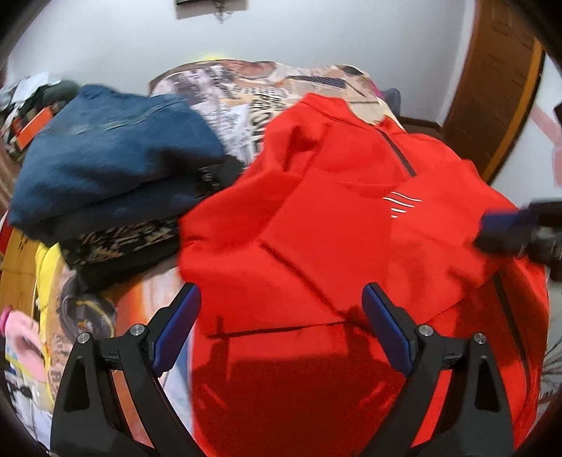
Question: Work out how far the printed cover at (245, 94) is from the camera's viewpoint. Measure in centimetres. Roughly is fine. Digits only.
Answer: 48

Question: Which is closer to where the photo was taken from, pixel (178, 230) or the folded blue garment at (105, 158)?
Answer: folded blue garment at (105, 158)

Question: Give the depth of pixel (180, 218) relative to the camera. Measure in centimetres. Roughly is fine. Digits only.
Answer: 21

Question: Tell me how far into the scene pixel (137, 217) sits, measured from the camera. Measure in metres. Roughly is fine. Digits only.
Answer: 0.17

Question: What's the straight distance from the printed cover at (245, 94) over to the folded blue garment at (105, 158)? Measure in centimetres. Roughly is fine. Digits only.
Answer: 45

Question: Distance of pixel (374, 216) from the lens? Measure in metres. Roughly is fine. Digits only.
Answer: 0.21

